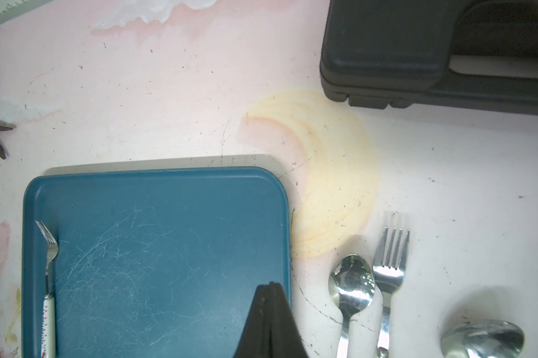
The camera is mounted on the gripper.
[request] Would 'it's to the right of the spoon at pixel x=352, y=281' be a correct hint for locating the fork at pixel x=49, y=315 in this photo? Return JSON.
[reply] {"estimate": "no"}
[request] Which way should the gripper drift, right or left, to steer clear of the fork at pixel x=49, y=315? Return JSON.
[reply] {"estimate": "right"}
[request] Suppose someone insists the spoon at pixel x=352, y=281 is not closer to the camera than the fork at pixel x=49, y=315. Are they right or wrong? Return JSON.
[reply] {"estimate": "wrong"}
